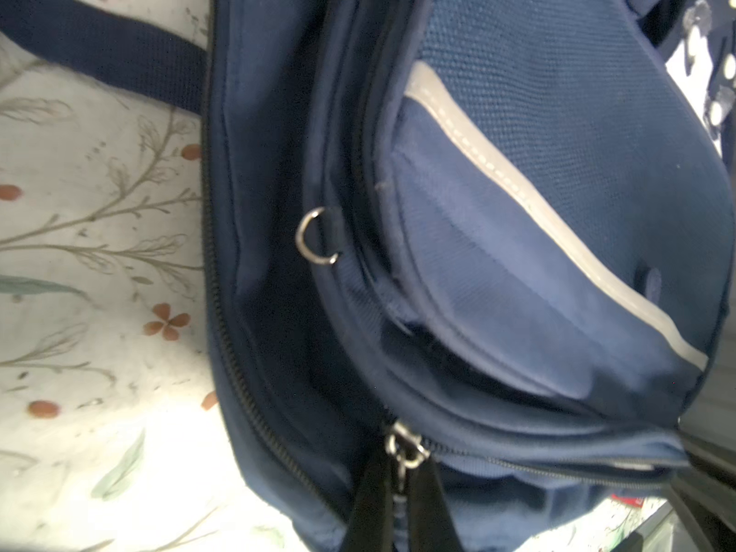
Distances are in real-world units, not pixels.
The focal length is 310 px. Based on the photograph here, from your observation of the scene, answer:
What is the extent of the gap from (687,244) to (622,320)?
87mm

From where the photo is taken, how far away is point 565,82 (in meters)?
0.101

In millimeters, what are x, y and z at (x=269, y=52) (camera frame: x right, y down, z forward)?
(-27, -58, 89)

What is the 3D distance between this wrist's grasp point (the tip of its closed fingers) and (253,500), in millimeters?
96

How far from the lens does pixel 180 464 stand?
13.6cm

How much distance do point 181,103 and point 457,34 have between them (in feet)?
0.357

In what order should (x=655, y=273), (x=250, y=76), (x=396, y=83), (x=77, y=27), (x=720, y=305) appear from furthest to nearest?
1. (x=720, y=305)
2. (x=655, y=273)
3. (x=77, y=27)
4. (x=250, y=76)
5. (x=396, y=83)

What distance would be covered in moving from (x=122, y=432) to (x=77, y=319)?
0.139 feet

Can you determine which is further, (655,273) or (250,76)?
(655,273)

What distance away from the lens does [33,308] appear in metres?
0.113

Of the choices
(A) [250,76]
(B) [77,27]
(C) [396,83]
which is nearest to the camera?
(C) [396,83]

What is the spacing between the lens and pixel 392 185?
0.064 meters

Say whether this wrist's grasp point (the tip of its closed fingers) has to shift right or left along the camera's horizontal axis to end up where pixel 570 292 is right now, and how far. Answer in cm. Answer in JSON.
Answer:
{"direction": "right", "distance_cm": 6.3}

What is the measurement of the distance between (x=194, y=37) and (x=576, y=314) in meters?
0.177

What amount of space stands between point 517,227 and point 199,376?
0.135 meters

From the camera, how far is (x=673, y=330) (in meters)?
0.148

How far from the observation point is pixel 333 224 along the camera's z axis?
68 mm

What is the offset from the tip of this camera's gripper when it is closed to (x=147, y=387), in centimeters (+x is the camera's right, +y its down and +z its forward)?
(-9.3, -1.0, 3.5)

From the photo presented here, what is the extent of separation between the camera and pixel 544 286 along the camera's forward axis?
96 mm

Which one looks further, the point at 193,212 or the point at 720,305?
the point at 720,305

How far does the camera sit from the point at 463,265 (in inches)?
3.02

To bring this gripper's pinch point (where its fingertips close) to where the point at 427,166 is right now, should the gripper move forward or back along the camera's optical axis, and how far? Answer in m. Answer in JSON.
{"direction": "back", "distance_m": 0.025}

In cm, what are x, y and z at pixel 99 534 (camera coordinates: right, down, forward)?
(-9.9, 9.0, 12.5)

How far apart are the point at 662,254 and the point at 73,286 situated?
255 millimetres

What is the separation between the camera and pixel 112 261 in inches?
4.80

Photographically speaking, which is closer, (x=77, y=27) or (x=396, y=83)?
(x=396, y=83)

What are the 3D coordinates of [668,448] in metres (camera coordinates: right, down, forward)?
(0.129, 0.069, 0.120)
